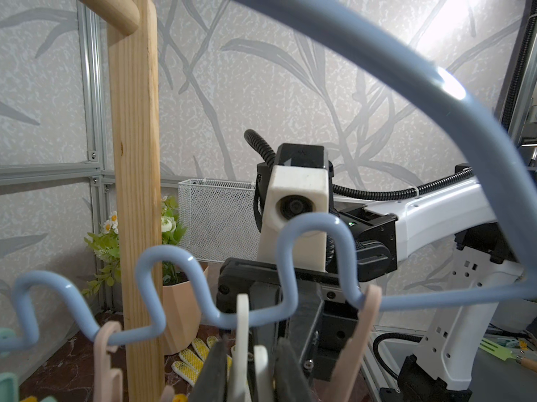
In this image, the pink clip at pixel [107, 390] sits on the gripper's left.
